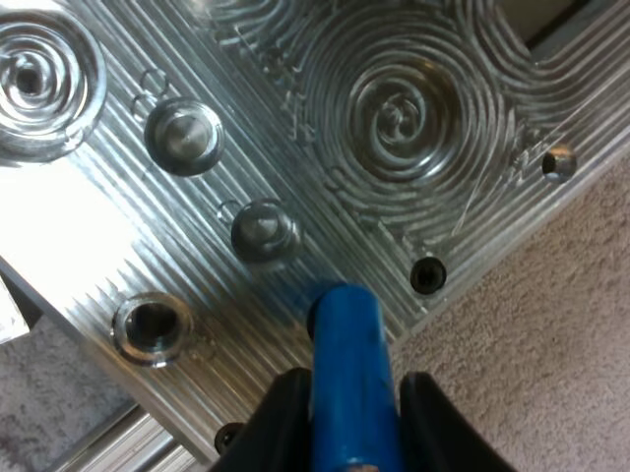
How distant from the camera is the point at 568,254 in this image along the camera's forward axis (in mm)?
238

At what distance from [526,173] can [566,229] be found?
0.082 metres

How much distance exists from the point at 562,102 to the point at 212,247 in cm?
10.1

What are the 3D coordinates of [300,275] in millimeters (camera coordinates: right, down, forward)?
(-6, 8, 155)

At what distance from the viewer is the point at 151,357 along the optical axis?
0.495 feet

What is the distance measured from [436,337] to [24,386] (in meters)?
0.147

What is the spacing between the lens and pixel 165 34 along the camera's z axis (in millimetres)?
139

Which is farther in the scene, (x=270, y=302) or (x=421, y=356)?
(x=421, y=356)

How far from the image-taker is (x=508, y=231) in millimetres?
167

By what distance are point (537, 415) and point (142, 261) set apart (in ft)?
0.588

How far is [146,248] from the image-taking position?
146 mm

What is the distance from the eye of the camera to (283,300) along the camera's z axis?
155 mm

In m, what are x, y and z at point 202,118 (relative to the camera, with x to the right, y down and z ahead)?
(-0.029, -0.031, 0.144)

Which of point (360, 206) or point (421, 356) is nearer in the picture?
point (360, 206)

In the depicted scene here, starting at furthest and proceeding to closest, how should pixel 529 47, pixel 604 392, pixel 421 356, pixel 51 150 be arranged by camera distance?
pixel 604 392 → pixel 421 356 → pixel 529 47 → pixel 51 150

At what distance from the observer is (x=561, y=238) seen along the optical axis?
236 millimetres

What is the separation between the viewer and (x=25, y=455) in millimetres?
206

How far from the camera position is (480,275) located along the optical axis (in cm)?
16.9

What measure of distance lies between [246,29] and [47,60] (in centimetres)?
4.6

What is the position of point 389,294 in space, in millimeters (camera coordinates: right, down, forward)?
(18, 13, 162)

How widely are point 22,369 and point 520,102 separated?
176 millimetres

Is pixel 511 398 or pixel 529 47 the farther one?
pixel 511 398

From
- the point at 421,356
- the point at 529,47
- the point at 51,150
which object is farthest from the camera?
the point at 421,356
